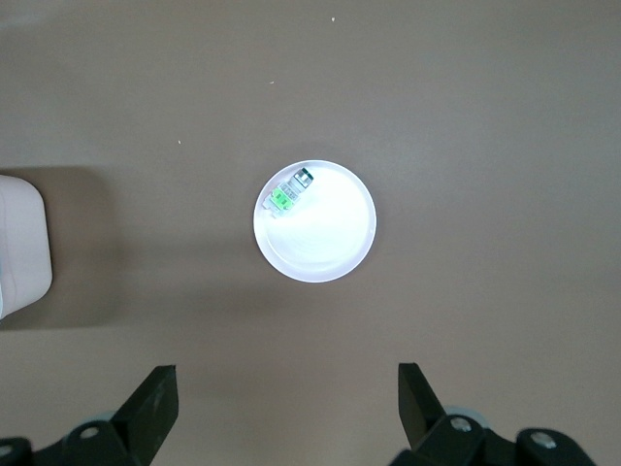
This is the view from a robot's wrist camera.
Figure out whether pixel (430, 414) or pixel (199, 439) is nearer the camera.
A) pixel (199, 439) B) pixel (430, 414)
B) pixel (430, 414)
Find the depth of pixel (349, 316).
A) 111.2 centimetres B) 32.2 centimetres C) 59.9 centimetres D) 206.7 centimetres
C) 59.9 centimetres
Report the depth value at pixel (424, 318).
A) 93.2 centimetres B) 59.7 centimetres
B) 59.7 centimetres
